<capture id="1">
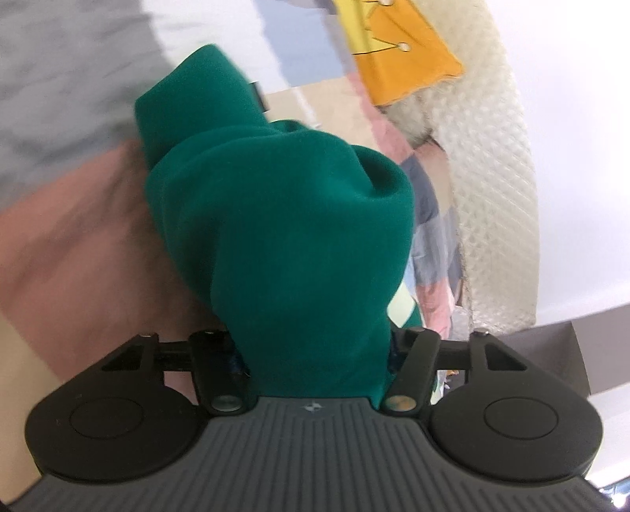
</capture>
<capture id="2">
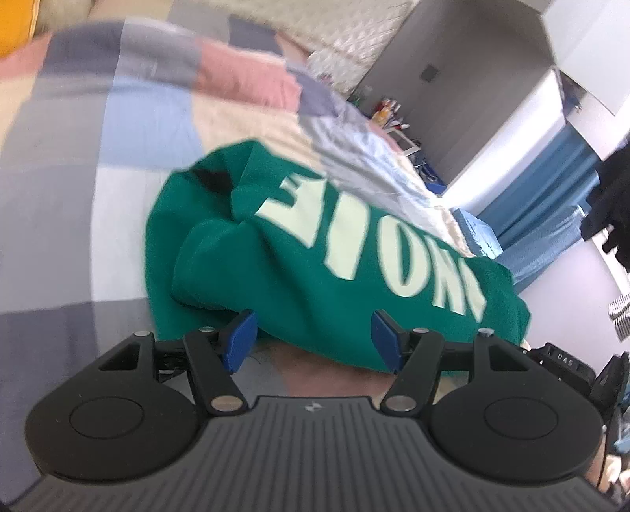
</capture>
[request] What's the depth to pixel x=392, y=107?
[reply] 1279 mm
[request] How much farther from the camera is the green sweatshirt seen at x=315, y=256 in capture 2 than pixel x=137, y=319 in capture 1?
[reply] 102 mm
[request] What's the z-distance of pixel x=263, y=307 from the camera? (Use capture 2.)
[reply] 210 mm
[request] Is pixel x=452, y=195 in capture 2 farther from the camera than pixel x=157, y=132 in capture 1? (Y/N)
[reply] Y
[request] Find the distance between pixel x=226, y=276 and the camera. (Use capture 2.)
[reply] 209 mm
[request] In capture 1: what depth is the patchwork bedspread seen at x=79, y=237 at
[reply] 115 mm
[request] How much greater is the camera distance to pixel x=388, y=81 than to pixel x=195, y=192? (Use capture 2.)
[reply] 854 mm
